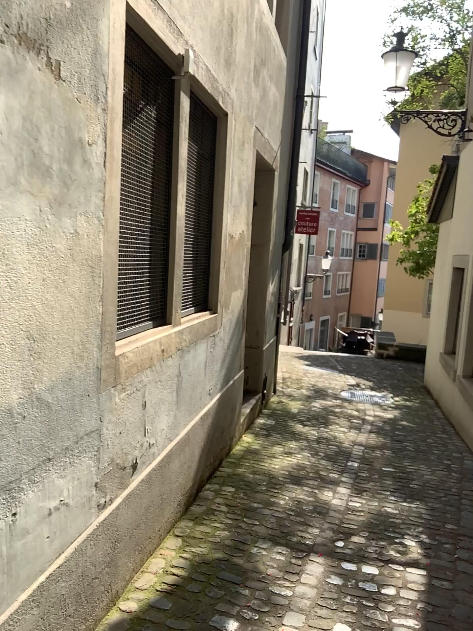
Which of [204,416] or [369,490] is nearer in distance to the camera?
[204,416]

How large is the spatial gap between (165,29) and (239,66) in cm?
148

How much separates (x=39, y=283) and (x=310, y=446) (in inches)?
140

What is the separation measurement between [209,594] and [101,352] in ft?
3.92

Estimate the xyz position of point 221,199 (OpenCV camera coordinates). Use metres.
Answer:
(-0.10, -0.76, 3.49)

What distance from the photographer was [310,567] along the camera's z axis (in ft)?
8.44

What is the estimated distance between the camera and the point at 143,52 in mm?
2191

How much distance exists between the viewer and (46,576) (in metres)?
1.64

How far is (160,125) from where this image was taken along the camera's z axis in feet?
8.03

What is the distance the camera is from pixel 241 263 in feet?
14.2

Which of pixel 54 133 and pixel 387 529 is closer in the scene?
pixel 54 133

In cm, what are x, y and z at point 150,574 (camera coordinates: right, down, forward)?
(-39, 118, 237)

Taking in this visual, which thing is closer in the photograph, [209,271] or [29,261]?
[29,261]

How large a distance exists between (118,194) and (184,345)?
3.64 feet

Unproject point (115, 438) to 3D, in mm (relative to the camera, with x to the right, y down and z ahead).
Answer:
(-483, 496, 2084)

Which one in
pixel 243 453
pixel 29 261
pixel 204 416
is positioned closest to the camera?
pixel 29 261

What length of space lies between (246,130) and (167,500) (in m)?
2.69

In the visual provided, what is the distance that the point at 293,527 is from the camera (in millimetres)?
2998

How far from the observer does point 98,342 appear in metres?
1.88

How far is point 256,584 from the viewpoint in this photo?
2.38 m

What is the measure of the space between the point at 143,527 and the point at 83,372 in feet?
3.45

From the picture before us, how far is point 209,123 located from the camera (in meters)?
3.30

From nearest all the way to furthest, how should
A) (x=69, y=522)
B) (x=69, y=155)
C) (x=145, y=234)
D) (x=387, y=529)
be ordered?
(x=69, y=155) → (x=69, y=522) → (x=145, y=234) → (x=387, y=529)
